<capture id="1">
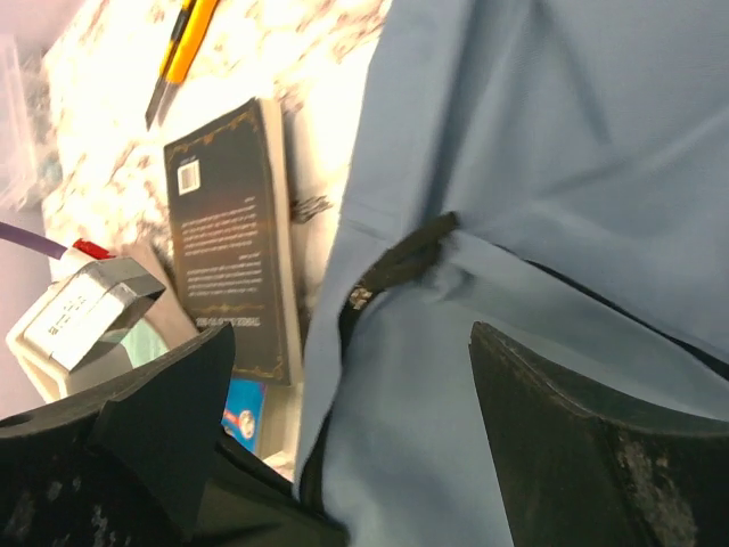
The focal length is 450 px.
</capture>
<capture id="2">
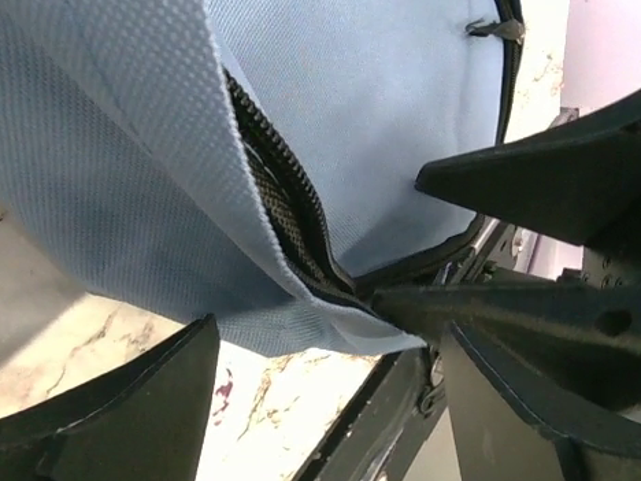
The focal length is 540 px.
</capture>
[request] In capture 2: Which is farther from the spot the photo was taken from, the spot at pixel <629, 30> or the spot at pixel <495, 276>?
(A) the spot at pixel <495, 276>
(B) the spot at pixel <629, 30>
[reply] (B)
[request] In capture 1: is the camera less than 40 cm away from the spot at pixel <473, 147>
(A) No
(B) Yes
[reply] (B)
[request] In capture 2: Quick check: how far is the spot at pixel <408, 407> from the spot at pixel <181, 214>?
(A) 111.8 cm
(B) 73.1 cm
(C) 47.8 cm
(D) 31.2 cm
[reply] (D)
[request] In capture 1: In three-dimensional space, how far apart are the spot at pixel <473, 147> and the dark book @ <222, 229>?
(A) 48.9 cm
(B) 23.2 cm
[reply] (B)
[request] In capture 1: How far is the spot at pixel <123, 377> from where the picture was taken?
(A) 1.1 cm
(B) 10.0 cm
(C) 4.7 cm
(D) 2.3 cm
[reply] (B)
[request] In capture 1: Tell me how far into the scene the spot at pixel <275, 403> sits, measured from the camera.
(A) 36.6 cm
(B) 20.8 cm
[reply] (A)
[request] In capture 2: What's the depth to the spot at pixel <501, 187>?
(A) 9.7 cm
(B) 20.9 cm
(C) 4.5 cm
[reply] (B)
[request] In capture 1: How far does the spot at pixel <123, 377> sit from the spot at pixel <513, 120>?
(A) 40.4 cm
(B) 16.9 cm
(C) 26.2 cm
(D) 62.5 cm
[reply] (B)
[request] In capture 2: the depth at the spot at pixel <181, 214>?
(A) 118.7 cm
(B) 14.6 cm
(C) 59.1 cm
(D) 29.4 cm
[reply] (B)
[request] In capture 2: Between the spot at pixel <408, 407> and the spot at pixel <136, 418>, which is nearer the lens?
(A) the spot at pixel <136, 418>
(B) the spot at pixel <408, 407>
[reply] (A)
